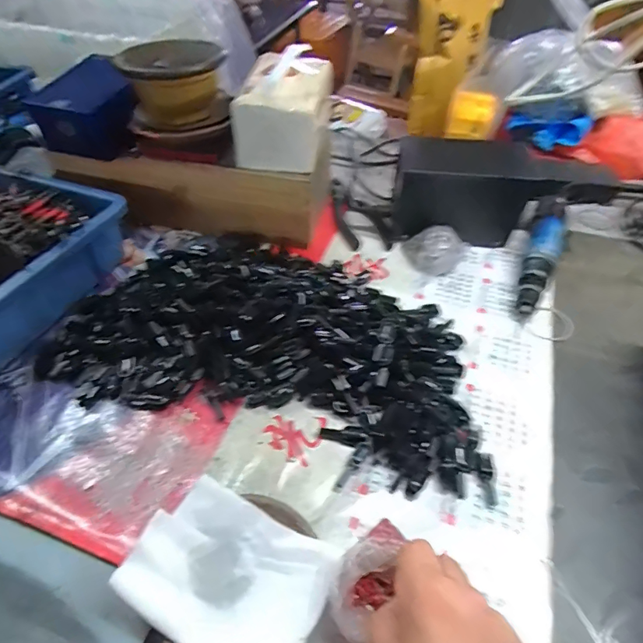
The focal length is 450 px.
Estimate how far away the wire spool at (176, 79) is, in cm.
51.6
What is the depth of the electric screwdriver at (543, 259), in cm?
53.7
